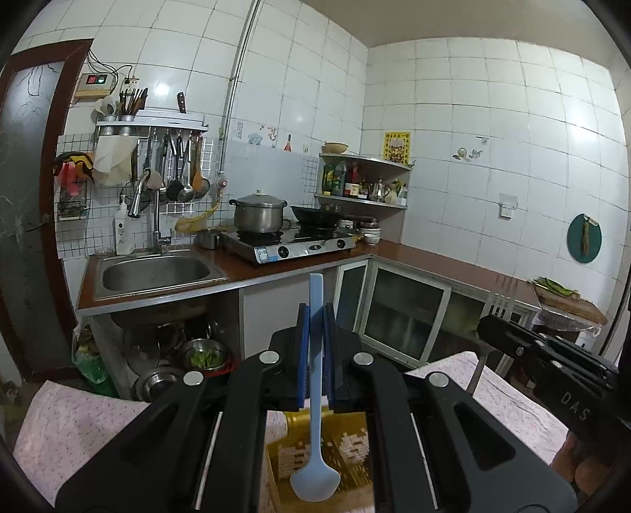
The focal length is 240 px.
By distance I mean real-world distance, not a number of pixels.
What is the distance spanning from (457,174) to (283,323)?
1.592m

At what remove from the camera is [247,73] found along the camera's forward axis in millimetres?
1156

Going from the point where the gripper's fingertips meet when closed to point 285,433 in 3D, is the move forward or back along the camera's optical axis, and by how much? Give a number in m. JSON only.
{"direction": "forward", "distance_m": 0.056}

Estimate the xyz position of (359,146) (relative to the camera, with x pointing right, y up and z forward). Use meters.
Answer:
(0.409, 0.976, 2.108)

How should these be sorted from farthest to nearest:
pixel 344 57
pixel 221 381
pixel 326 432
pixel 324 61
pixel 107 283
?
pixel 344 57, pixel 324 61, pixel 107 283, pixel 326 432, pixel 221 381

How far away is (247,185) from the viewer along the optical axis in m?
1.406

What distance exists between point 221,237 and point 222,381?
3.972 ft

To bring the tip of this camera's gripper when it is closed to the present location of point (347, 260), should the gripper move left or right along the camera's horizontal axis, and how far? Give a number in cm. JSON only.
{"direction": "right", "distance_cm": 17.5}

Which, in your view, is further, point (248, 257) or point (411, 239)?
point (411, 239)

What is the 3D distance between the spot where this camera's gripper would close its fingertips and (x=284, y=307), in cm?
107.9

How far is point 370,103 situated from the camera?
195.9 cm

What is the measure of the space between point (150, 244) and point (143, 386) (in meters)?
0.703

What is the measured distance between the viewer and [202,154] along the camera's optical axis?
113.4cm

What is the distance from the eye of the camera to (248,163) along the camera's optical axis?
136.6 centimetres

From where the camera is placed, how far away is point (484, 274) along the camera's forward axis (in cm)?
132.1

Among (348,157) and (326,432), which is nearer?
(326,432)

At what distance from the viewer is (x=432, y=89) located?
1.531m

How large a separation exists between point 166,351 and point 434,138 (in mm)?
2277

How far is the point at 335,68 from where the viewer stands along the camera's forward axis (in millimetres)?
1639

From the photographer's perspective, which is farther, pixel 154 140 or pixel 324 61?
pixel 324 61

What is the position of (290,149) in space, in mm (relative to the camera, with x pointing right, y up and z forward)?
(-173, 699, 1571)

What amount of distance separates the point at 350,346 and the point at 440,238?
188.7 cm

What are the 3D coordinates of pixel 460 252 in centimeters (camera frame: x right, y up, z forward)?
(109.4, -0.5, 160.9)

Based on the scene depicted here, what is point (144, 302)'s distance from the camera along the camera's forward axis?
59.6cm

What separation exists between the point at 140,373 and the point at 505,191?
2524mm

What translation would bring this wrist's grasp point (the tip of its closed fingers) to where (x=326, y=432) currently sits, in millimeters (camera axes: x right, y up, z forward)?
(12, -151, 70)

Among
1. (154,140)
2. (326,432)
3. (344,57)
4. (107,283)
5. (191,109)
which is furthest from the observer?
(344,57)
